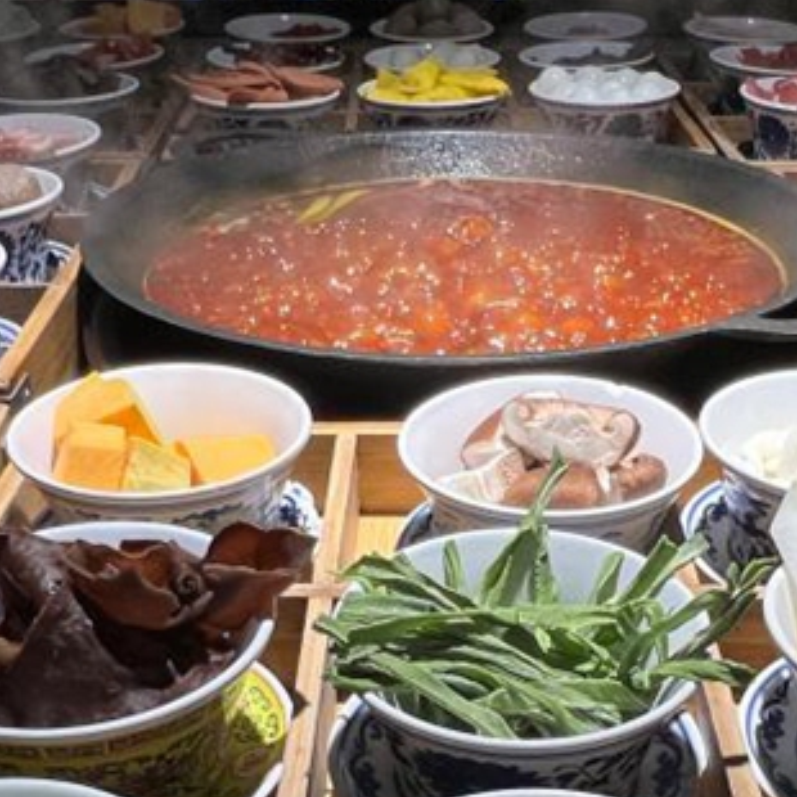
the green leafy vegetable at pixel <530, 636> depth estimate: 458 mm
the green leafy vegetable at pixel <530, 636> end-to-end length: 129 mm
